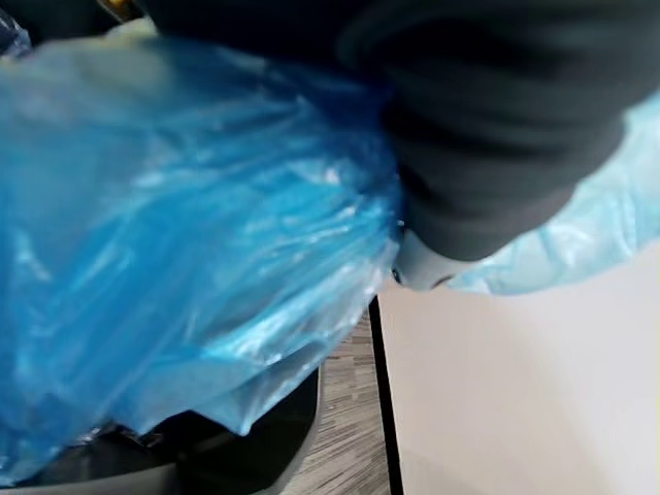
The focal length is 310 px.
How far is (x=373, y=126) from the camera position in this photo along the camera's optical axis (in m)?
0.097

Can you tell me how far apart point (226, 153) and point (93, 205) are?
1.40 inches

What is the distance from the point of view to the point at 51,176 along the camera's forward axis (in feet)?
0.251

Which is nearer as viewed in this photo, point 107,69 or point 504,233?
point 107,69

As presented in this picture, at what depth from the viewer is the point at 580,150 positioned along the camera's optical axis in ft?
0.241

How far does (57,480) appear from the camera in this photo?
9.9 cm

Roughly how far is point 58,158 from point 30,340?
0.047m

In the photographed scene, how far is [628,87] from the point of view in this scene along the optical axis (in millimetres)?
61

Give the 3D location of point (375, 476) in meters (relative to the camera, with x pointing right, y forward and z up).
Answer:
(0.111, 1.004, -0.714)

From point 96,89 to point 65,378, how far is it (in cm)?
7.7

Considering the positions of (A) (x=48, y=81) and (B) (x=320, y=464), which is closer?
(A) (x=48, y=81)

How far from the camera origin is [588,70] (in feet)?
0.189

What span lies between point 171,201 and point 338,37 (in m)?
0.061

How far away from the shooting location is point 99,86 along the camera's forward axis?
79 mm

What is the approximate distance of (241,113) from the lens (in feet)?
0.290

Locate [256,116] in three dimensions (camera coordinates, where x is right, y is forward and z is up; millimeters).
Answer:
(-24, 90, 40)

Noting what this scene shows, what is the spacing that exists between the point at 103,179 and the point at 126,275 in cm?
2.5

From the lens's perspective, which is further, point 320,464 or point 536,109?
point 320,464

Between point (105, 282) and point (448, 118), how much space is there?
95mm

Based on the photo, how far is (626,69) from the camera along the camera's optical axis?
0.058m

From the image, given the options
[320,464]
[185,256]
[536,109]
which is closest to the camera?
[536,109]

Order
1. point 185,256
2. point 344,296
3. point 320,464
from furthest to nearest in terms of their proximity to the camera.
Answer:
1. point 320,464
2. point 344,296
3. point 185,256

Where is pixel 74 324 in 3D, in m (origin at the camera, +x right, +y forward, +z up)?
(-0.069, 0.080, -0.018)
